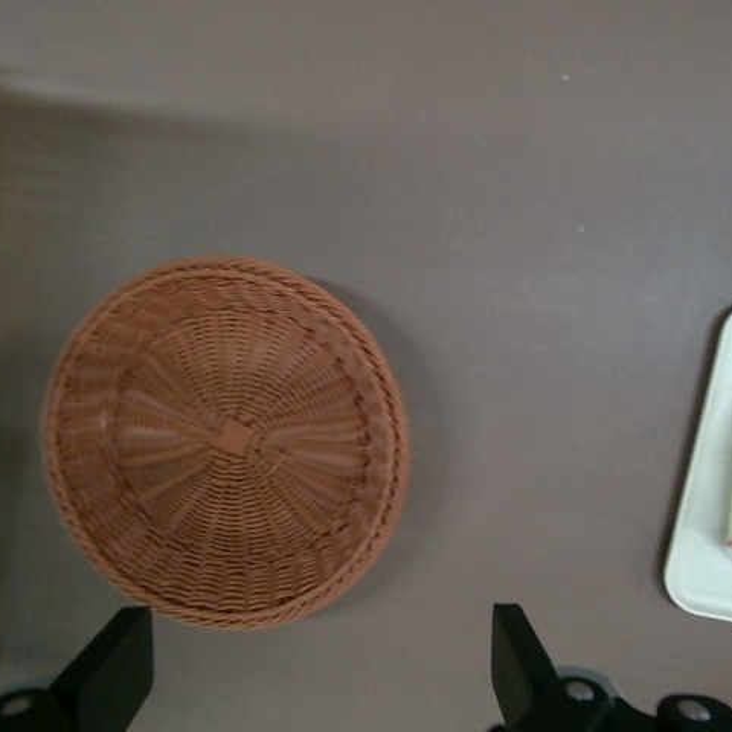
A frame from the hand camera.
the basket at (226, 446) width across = 288 millimeters
